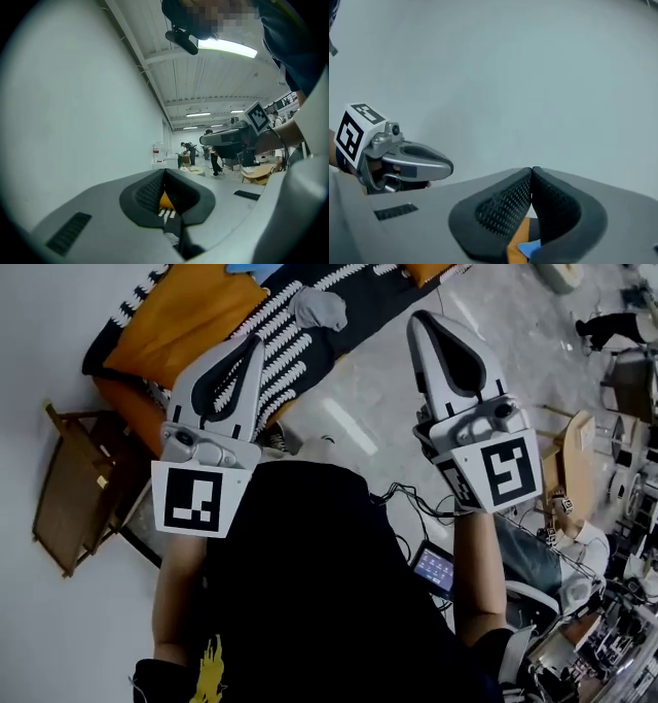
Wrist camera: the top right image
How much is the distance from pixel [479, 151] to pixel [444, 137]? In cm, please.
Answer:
25.3 cm
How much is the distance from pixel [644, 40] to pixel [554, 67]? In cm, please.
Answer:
102.9 cm
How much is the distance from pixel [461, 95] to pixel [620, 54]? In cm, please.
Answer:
122.1 cm
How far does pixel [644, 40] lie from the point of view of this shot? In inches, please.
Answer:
18.0 in
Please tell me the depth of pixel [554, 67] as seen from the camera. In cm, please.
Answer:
69.3 cm
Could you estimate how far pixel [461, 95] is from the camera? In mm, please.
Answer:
840 mm
